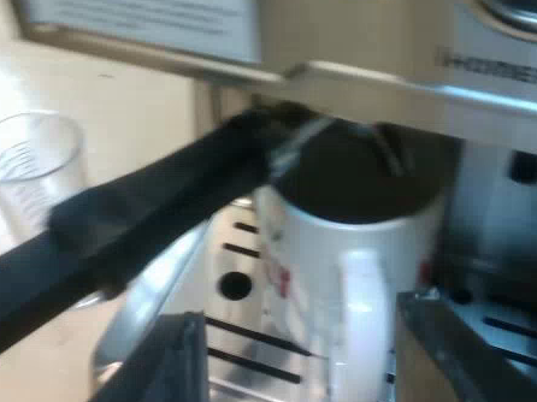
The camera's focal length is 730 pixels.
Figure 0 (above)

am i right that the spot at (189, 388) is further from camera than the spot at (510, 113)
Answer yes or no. no
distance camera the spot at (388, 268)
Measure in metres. about 0.293 m
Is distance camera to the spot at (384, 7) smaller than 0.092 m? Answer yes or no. no
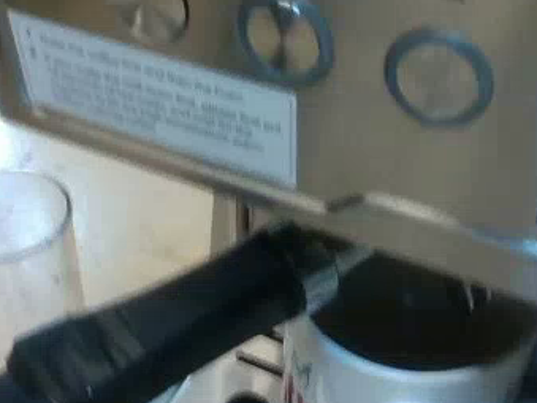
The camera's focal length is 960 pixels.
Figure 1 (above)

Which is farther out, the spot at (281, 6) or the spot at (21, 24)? the spot at (21, 24)
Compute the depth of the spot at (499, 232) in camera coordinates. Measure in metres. about 0.192 m
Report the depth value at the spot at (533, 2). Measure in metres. about 0.159 m
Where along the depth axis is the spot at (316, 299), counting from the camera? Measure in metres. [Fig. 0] about 0.314 m
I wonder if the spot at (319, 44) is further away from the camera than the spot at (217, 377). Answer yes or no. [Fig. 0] no
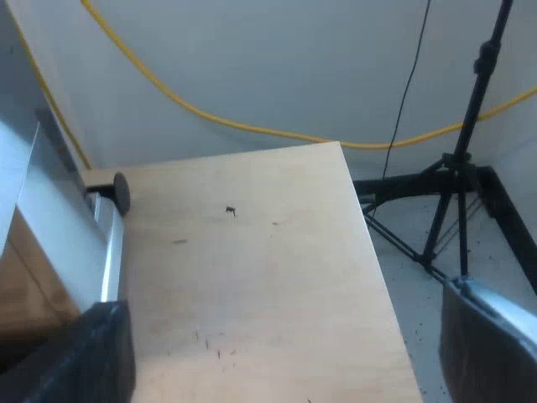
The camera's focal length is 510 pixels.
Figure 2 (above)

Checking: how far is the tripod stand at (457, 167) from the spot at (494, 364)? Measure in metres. about 1.141 m
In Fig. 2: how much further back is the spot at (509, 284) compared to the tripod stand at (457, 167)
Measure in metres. about 0.296 m
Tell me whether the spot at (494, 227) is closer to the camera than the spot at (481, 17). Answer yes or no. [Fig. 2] no
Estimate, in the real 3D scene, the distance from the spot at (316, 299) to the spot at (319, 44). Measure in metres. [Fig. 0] about 0.147 m
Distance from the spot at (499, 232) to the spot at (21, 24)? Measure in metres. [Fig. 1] about 0.111 m
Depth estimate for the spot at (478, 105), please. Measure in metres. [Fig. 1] about 0.175 m
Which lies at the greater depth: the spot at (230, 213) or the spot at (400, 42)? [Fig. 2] the spot at (400, 42)
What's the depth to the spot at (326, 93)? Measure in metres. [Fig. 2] about 1.221 m
